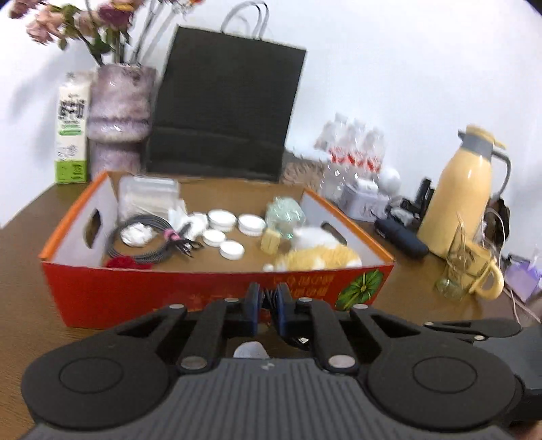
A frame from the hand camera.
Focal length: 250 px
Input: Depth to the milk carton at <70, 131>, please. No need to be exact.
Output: Looks like 35 centimetres.
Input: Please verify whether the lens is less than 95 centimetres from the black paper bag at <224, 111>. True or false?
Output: true
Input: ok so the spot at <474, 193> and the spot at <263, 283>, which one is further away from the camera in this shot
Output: The farther one is the spot at <474, 193>.
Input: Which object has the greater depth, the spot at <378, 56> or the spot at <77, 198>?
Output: The farther one is the spot at <378, 56>.
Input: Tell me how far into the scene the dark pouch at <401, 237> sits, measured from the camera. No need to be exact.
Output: 45 centimetres or so.
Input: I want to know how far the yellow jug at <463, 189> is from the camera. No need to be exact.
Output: Somewhere near 41 centimetres.
